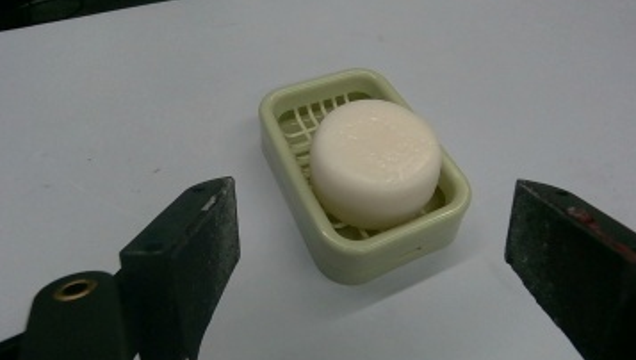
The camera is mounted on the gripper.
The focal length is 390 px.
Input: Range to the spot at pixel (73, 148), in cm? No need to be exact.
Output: ~25 centimetres
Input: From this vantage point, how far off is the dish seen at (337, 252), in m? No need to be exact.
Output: ~0.18 metres
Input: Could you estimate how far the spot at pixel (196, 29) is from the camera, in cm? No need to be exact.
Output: ~32 centimetres
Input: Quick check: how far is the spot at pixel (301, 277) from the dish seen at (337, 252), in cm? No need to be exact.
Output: ~3 centimetres
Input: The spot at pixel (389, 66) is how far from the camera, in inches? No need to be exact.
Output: ~12 inches
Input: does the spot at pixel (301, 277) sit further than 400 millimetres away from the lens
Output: No
